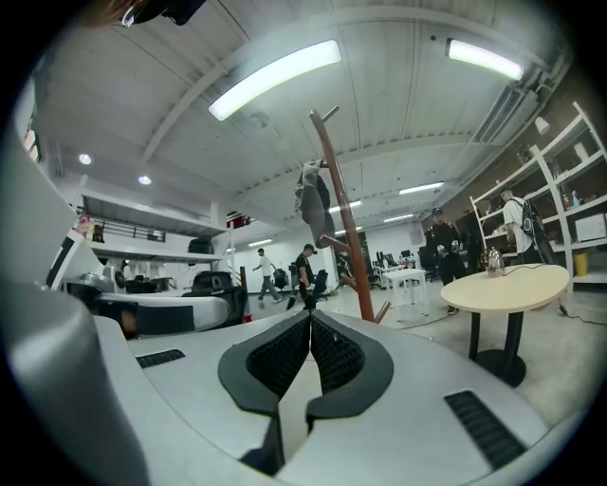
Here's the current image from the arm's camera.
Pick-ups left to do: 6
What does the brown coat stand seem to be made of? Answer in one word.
Wood
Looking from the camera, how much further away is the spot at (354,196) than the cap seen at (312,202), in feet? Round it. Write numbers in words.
Eleven feet
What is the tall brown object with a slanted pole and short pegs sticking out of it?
A coat rack
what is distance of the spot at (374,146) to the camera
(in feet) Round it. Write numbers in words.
Six feet
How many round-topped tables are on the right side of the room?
There is one round-topped table.
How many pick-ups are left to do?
There are 6 pick-ups left to do.
